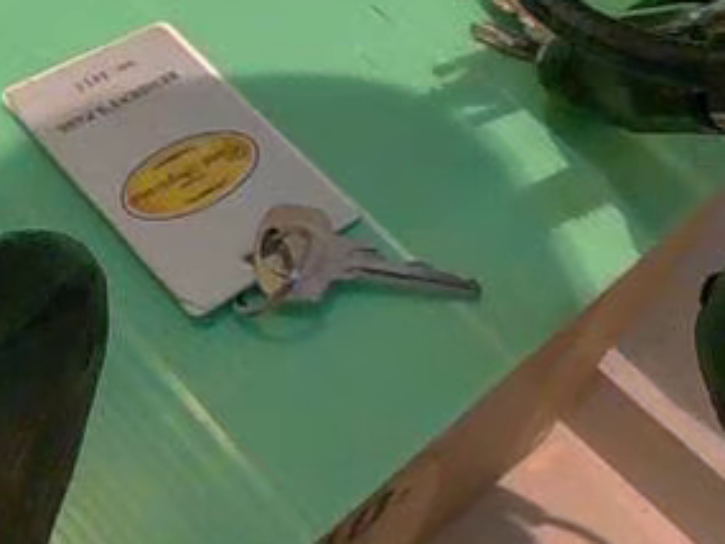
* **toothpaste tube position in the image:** not in the image
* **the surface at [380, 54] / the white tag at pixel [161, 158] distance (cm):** 7
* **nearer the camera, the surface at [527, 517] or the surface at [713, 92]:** surface at [713, 92]
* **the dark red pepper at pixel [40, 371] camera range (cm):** not in the image
